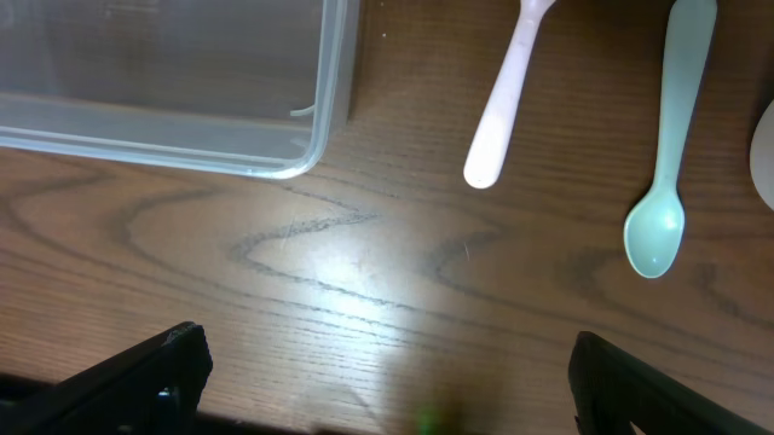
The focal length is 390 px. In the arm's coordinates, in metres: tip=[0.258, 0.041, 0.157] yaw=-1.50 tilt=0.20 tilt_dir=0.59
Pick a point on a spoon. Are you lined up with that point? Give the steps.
Spoon: pixel (654, 225)
Spot straight below the gripper: (410, 203)
Error right in the image: about 0.148 m
Error up in the image: about -0.005 m
Image right, in the arm's axes = (cos(yaw), sin(yaw)) = (cos(-1.50), sin(-1.50)) = (0.071, -0.997)
Image up, in the arm's axes = (-sin(yaw), cos(yaw)) = (0.997, 0.071)
Move = error right * image right + error up * image up = 0.148 * (0.071, -0.997) + (-0.005) * (0.997, 0.071) = (0.006, -0.148) m
Goal = tip + move = (0.258, 0.041) + (0.006, -0.148) = (0.264, -0.107) m
Length of the move = sqrt(0.006^2 + (-0.148)^2) = 0.148 m
Lined up (within 0.02 m)? 0.148 >= 0.02, so no
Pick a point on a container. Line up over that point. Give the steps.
Container: pixel (182, 83)
Spot straight below the gripper: (410, 203)
Error right in the image: about -0.149 m
Error up in the image: about 0.076 m
Image right, in the arm's axes = (cos(yaw), sin(yaw)) = (cos(-1.50), sin(-1.50)) = (0.071, -0.997)
Image up, in the arm's axes = (-sin(yaw), cos(yaw)) = (0.997, 0.071)
Move = error right * image right + error up * image up = -0.149 * (0.071, -0.997) + 0.076 * (0.997, 0.071) = (0.065, 0.154) m
Goal = tip + move = (0.258, 0.041) + (0.065, 0.154) = (0.323, 0.195) m
Length of the move = sqrt(0.065^2 + 0.154^2) = 0.167 m
Lined up before the move (within 0.02 m)? 0.167 >= 0.02, so no
